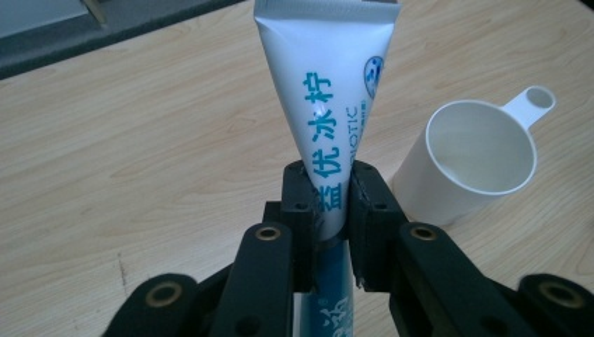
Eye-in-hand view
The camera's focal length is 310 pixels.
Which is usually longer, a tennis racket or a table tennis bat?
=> A tennis racket is usually longer than a table tennis bat.
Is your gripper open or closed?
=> Closed around a tube.
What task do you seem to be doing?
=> I seem to be picking up or moving a tube of toothpaste.
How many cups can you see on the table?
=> There is one cup on the table.
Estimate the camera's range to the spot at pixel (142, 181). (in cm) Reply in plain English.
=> Along the camera's viewing axis, the spot at pixel (142, 181) is 30.3 cm out.
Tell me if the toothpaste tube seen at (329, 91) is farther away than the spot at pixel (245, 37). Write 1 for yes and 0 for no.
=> 0
